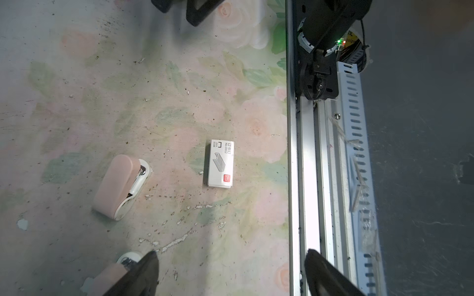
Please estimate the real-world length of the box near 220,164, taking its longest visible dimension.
56 millimeters
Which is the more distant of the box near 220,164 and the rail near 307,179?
The rail
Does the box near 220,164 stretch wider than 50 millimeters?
No
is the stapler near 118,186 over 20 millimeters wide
Yes
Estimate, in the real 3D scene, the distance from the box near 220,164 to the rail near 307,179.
129 millimeters
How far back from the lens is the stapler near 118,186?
164 millimeters
